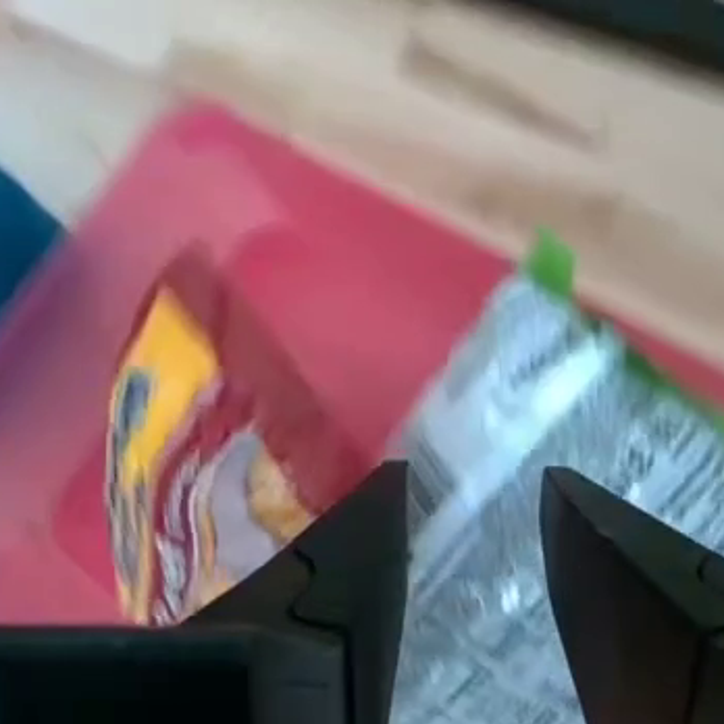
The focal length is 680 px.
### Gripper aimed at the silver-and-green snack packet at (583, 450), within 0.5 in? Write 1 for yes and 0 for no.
0

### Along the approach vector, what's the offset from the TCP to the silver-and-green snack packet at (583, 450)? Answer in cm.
4.0

